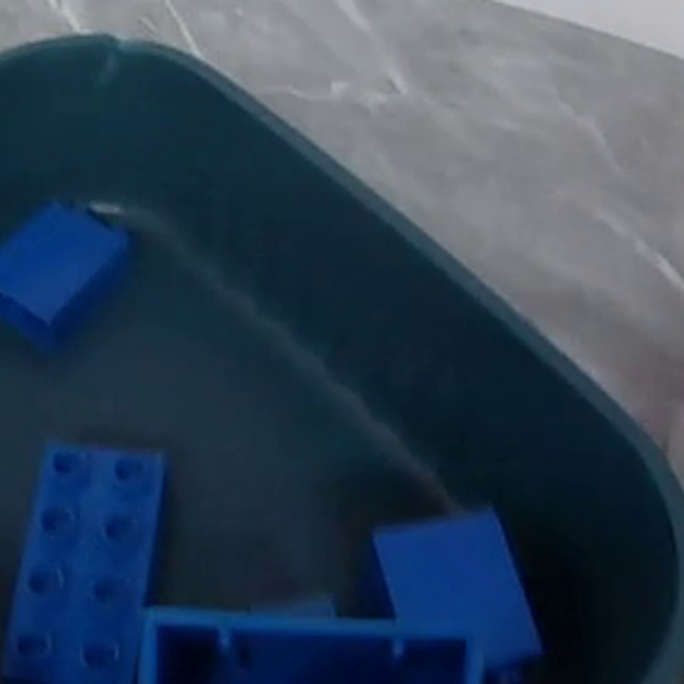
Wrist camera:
> What's the minimum gripper opening that fits around the blue lego at x=59, y=264?
4.2 centimeters.
> dist the dark teal tray at x=327, y=375 to the blue lego at x=59, y=264?
8.6 centimeters.
> Camera distance of the dark teal tray?
29.2 centimeters.
